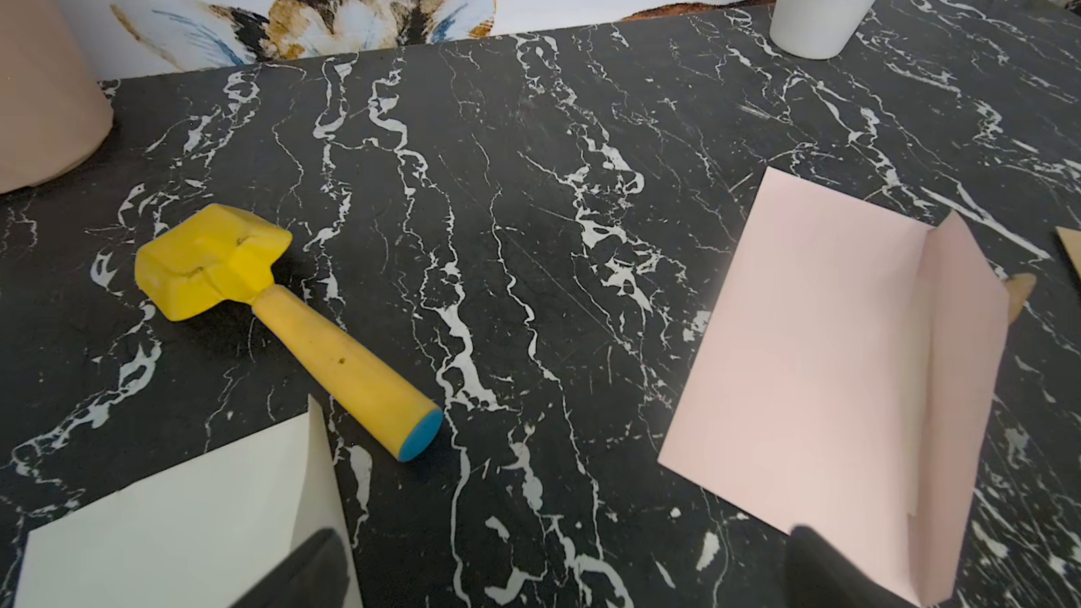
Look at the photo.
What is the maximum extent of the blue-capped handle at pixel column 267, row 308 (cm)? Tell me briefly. 10.5 cm.
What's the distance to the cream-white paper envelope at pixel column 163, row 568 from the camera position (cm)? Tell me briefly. Roughly 17.2 cm.
